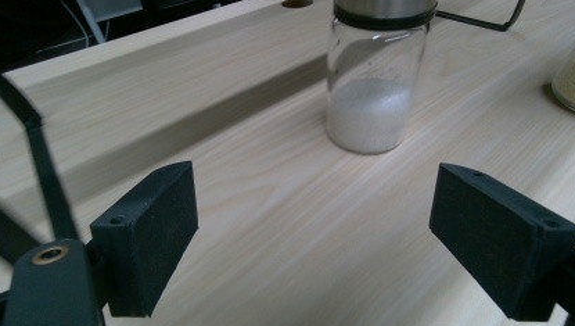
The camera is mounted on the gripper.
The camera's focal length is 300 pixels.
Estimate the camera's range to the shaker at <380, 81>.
22.3 cm.
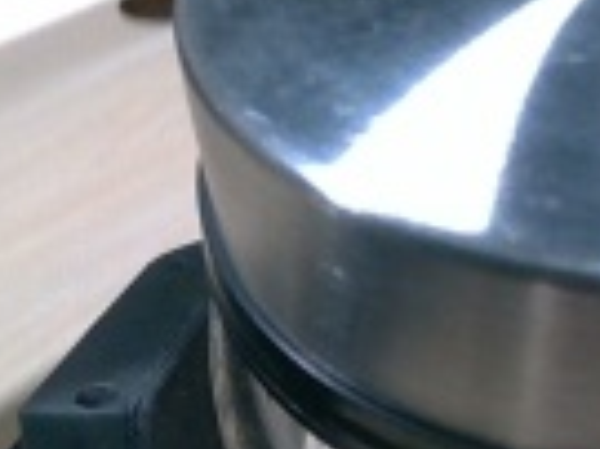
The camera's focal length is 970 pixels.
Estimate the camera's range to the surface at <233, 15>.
7.0 cm.
